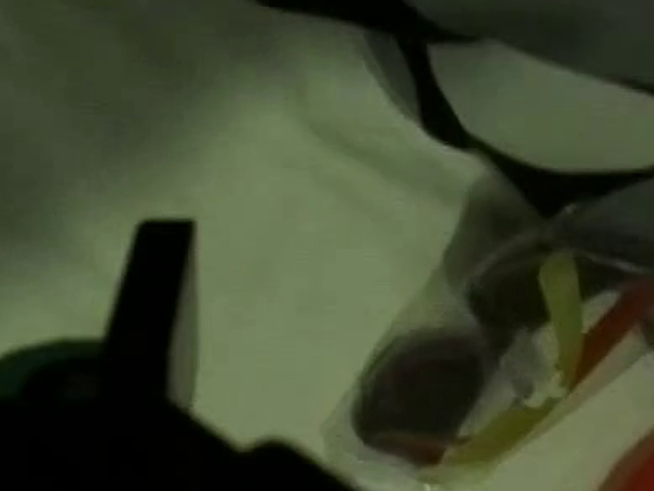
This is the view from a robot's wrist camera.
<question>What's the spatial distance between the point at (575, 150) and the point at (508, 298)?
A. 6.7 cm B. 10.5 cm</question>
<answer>A</answer>
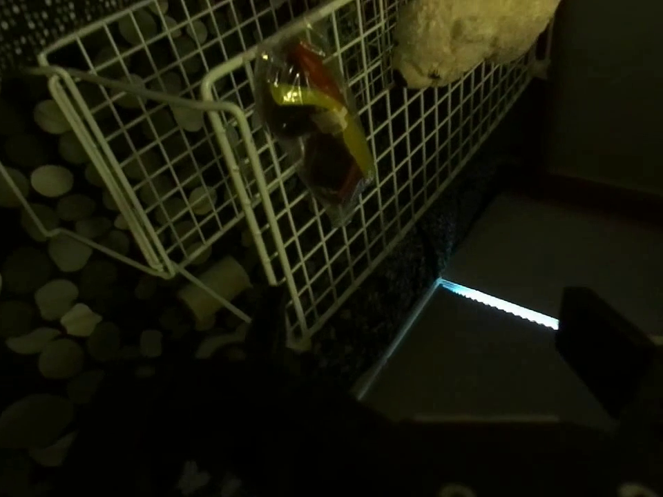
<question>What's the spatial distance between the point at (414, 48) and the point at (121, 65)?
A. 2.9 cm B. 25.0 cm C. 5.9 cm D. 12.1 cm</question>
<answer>B</answer>
